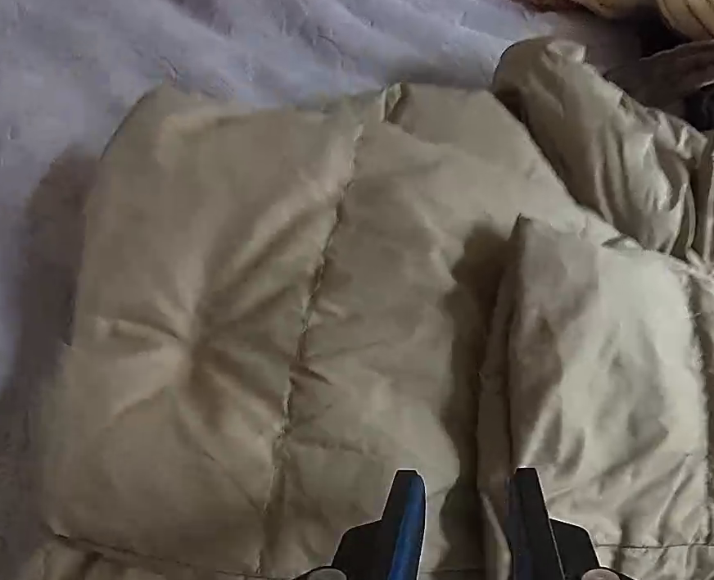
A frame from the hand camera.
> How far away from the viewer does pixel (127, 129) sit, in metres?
0.163
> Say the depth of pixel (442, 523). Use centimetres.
13.3
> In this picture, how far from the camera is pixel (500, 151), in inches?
7.8
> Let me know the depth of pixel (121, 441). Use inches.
4.9
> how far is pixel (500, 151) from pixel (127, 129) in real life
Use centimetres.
14.6
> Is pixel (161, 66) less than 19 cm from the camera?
No.
